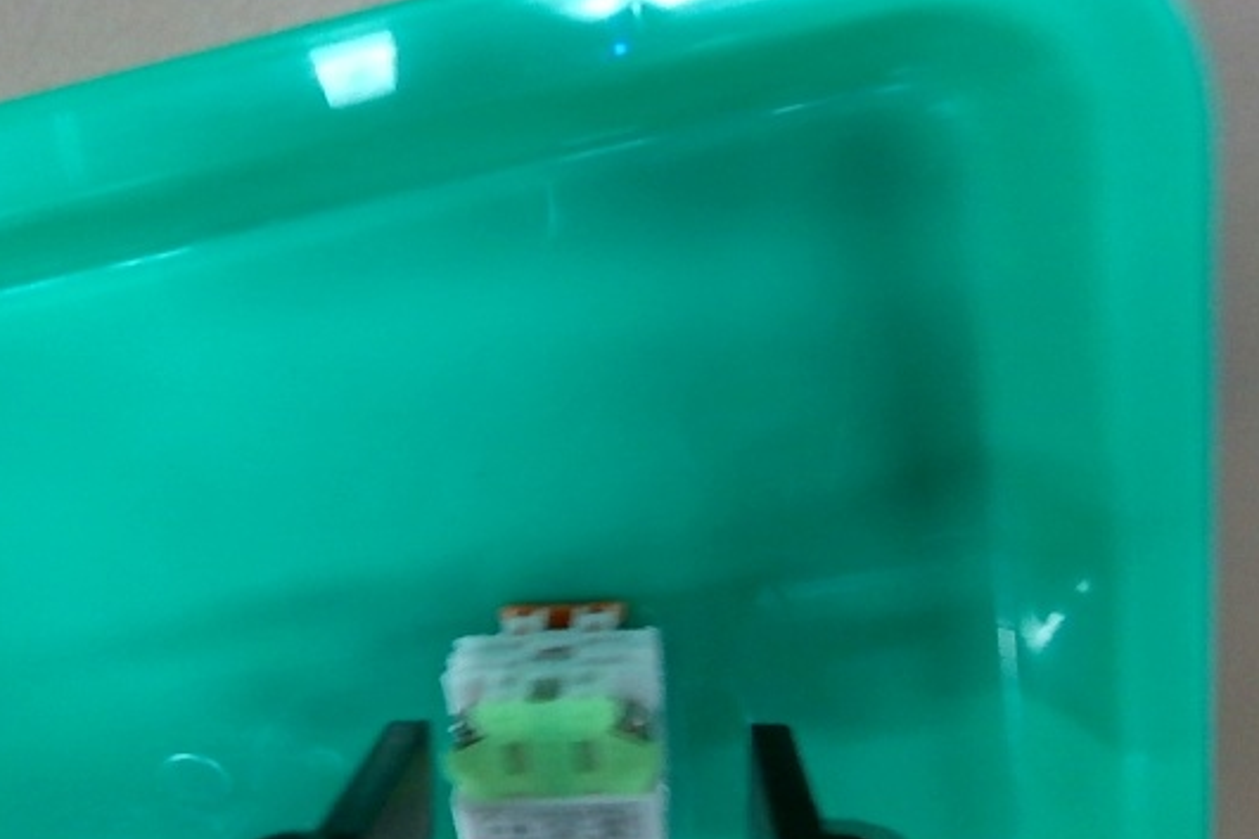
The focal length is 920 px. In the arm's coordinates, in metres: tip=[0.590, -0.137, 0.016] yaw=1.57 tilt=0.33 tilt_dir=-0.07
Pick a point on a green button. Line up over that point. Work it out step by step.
Green button: pixel (553, 745)
Where the gripper would land: (587, 769)
Gap right in the image ≈ -0.005 m
Gap up in the image ≈ 0.012 m
Image right, in the arm's axes = (cos(yaw), sin(yaw)) = (cos(1.57), sin(1.57)) = (0.001, 1.000)
Image up, in the arm's axes = (-sin(yaw), cos(yaw)) = (-1.000, 0.001)
Move = gap right × image right + gap up × image up = -0.005 × (0.001, 1.000) + 0.012 × (-1.000, 0.001) = (-0.012, -0.005) m
Goal = tip + move = (0.590, -0.137) + (-0.012, -0.005) = (0.578, -0.142) m
Length of the move = √((-0.012)² + (-0.005)²) = 0.013 m
Lined up to begin with (within 0.02 m)? 0.013 < 0.02, so yes
